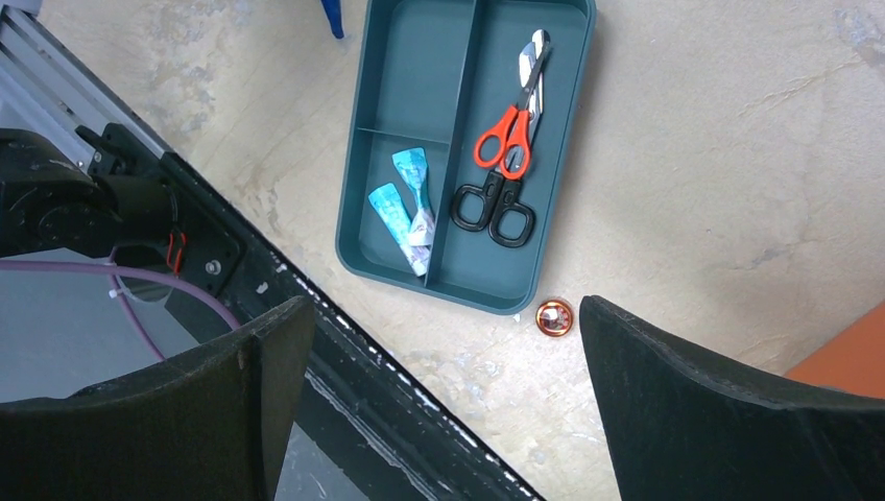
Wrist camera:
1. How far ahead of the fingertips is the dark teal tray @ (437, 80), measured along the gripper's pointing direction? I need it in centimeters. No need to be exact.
roughly 23cm
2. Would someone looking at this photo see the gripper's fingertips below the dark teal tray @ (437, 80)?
yes
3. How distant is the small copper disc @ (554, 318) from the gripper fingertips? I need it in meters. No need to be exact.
roughly 0.19m
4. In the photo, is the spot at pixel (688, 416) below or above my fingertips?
below
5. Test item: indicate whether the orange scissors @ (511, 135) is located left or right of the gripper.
right
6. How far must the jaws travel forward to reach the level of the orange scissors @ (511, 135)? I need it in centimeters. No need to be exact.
roughly 18cm
